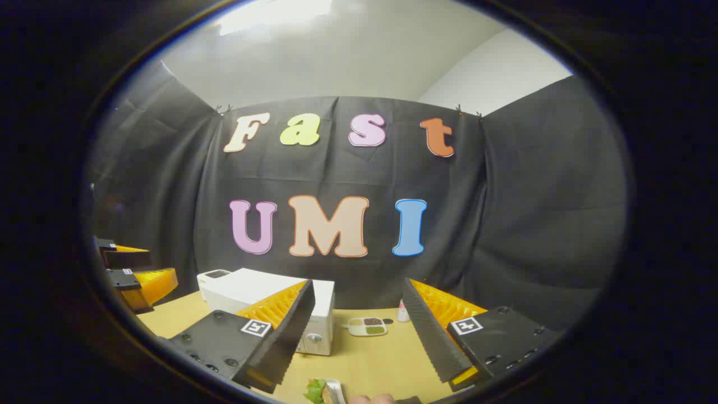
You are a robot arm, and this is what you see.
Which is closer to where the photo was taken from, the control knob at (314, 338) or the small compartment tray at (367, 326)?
control knob
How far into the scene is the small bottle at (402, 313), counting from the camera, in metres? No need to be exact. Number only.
0.63
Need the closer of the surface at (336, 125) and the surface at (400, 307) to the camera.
surface at (400, 307)
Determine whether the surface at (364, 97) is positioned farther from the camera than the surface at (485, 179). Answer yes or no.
Yes
